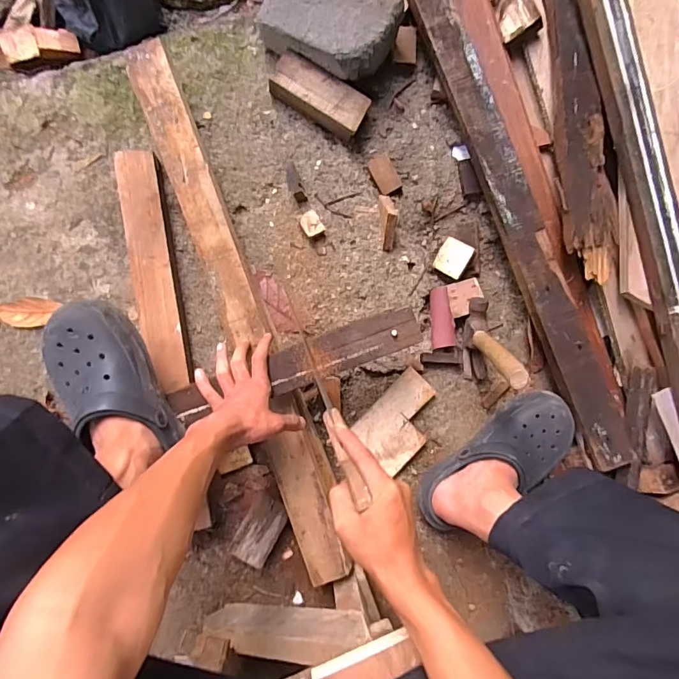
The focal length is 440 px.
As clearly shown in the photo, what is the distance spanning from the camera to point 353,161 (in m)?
0.74

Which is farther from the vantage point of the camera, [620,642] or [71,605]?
[620,642]

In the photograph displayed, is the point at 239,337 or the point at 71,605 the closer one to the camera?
the point at 71,605

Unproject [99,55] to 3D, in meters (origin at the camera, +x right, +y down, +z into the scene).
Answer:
(-0.397, -0.470, 0.730)

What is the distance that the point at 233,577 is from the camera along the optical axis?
2.268ft

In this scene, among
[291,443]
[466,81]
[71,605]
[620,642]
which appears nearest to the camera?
[71,605]

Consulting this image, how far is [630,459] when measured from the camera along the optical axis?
66.8 cm

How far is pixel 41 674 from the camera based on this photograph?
0.22 meters

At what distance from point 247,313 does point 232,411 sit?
171 millimetres

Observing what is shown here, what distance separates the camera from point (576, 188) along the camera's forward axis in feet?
2.16

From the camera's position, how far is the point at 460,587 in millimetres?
713

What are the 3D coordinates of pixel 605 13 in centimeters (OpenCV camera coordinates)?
(38.4, -47.0, 63.7)

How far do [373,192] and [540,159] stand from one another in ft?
0.90

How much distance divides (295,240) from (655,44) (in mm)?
625

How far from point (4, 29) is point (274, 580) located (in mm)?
990

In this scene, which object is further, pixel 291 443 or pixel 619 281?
pixel 619 281

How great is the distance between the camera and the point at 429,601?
37.8cm

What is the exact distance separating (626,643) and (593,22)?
2.586 ft

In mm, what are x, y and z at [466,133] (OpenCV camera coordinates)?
(198, -322, 691)

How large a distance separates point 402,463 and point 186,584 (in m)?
0.38

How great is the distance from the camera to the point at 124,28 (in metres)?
0.71

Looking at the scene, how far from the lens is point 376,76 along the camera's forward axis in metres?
0.74

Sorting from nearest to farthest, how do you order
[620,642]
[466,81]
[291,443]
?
[620,642], [291,443], [466,81]
